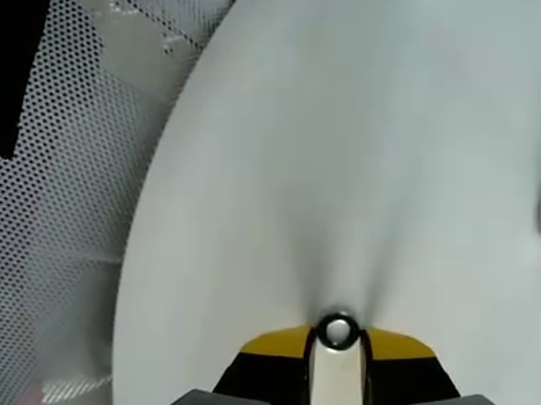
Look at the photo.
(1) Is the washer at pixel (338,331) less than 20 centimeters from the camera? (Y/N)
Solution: Y.
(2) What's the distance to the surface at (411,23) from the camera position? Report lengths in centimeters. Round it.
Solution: 14 centimeters.
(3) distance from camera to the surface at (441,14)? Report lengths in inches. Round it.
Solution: 6 inches.
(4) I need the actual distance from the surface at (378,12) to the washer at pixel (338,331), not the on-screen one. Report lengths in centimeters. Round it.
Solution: 19 centimeters.
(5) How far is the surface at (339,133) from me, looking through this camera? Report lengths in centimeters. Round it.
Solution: 14 centimeters.
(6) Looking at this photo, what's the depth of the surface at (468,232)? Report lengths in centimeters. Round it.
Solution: 11 centimeters.
